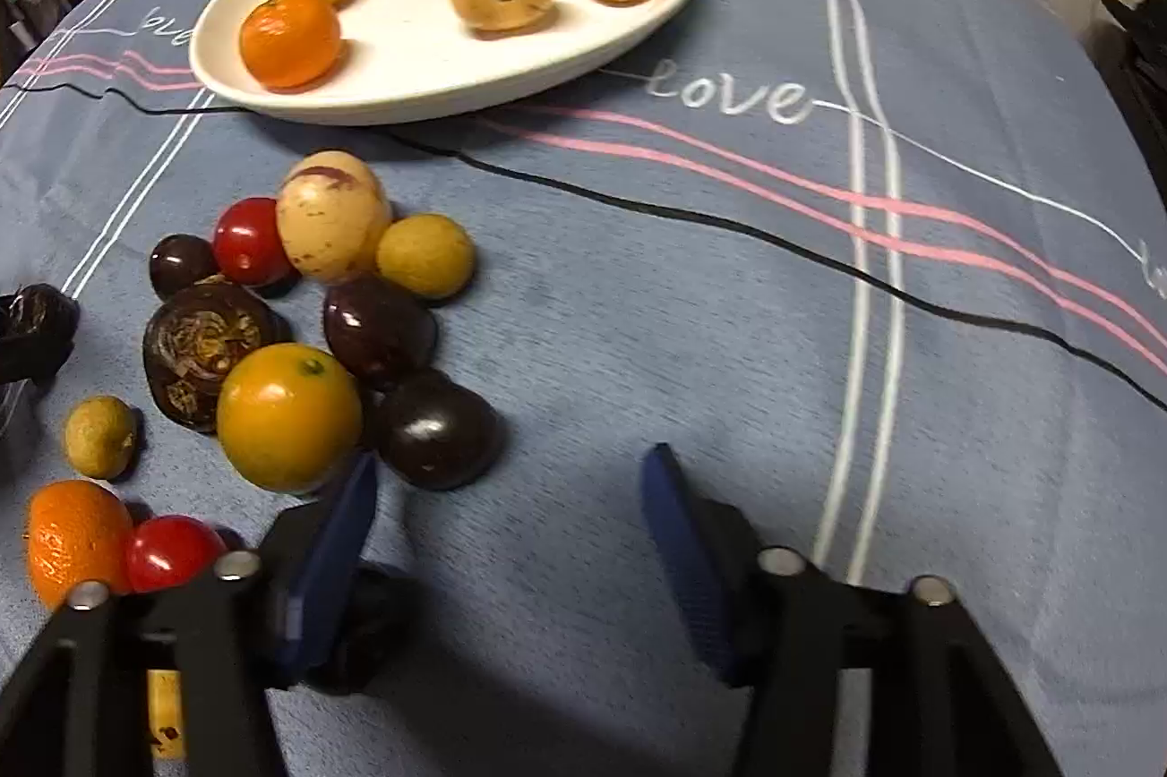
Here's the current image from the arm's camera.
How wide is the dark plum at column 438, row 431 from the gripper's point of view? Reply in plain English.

The real-world width of the dark plum at column 438, row 431 is close to 1.2 inches.

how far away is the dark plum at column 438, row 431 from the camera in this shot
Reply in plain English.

The dark plum at column 438, row 431 sits 4.9 inches from the camera.

